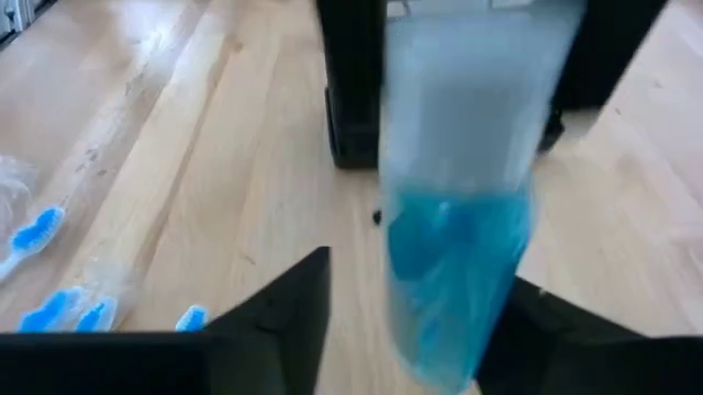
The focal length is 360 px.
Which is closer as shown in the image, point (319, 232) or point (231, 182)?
point (319, 232)

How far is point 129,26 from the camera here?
0.366m

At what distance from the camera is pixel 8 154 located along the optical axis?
0.847 feet

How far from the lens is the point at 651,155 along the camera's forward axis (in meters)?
0.237

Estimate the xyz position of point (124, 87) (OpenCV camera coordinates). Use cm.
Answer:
(-19.8, -9.6, 30.3)

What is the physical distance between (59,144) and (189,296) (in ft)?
0.588

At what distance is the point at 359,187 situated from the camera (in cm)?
22.9

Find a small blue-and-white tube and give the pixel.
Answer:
(459, 219)

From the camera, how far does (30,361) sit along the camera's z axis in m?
0.035

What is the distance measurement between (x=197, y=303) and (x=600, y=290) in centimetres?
21.2

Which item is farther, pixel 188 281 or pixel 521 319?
pixel 188 281

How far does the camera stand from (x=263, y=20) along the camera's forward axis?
0.363 metres

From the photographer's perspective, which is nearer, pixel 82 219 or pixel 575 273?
pixel 575 273

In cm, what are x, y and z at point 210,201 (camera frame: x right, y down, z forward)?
(-9.2, 0.2, 22.6)

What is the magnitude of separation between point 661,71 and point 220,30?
1.318 ft

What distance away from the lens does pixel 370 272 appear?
0.634 ft

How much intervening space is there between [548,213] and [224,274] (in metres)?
0.193

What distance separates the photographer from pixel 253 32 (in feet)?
1.146
